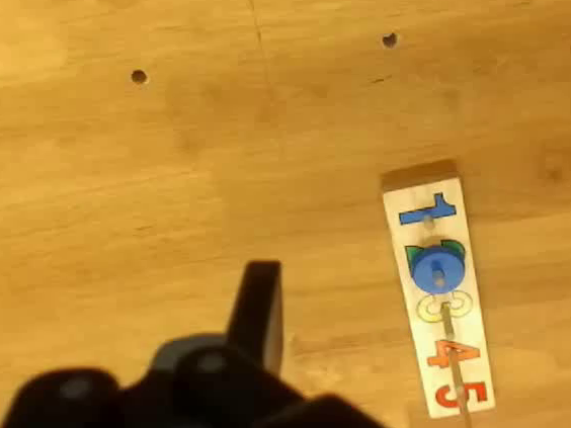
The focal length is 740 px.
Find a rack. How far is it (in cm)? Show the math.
Pixel: (424, 336)
Edge pixels: (407, 311), (479, 298)
Apparent size = √((479 − 407)² + (311 − 298)²) = 73 px
Actual size ≈ 5.4 cm
Distance = focal length × actual size ÷ apparent size = 740 × 5.4 ÷ 73 = 54.7 cm
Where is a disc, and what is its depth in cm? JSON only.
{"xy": [433, 271], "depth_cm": 53.0}
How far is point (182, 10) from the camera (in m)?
0.453
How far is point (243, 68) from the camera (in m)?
0.471
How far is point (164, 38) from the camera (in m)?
0.461
